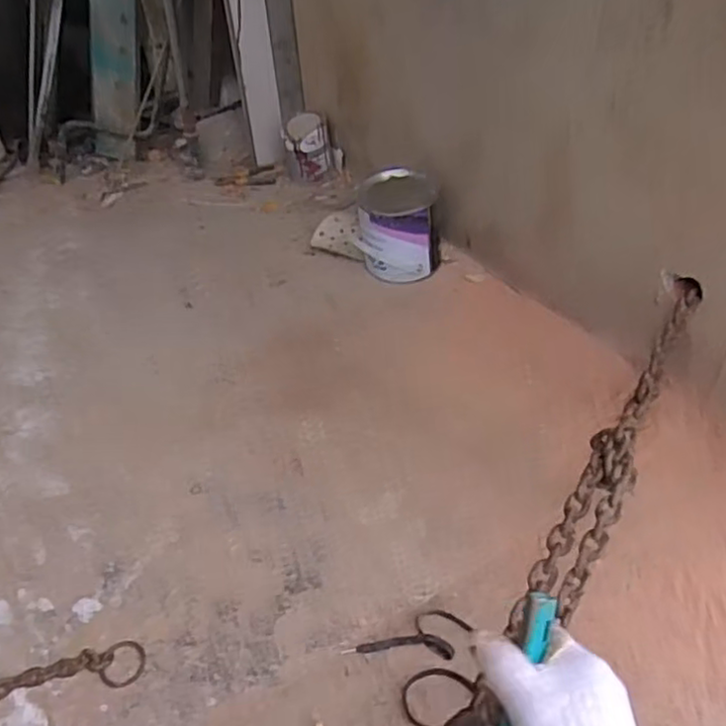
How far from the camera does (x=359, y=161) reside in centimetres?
152.0

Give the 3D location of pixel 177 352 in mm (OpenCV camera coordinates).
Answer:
(-314, -18, 1155)

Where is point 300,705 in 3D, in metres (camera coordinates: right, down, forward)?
(-0.069, 0.374, 0.745)

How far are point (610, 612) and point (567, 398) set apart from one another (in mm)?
338

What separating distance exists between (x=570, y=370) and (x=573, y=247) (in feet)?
0.63

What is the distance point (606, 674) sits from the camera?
468mm

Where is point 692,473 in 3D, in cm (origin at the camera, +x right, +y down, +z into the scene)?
(45.1, 15.1, 93.3)

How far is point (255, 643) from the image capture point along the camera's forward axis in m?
0.79

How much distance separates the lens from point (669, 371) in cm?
100.8

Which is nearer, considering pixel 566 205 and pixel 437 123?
pixel 566 205

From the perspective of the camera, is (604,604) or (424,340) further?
(424,340)

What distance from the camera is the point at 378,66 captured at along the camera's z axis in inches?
51.36

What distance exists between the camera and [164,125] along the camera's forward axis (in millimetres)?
1796

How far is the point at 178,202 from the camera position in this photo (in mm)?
1533

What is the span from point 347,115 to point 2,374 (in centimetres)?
87.0

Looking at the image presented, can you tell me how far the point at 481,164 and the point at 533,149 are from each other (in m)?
0.13

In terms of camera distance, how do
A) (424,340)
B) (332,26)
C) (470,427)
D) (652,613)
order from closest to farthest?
(652,613) → (470,427) → (424,340) → (332,26)

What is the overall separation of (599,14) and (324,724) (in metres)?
0.91

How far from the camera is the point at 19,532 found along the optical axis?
916 mm

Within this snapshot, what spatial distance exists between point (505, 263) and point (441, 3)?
0.44 metres

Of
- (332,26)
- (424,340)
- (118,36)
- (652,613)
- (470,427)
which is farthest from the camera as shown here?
(118,36)

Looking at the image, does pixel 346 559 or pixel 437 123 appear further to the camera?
pixel 437 123

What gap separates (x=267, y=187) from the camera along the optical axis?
1.59 metres
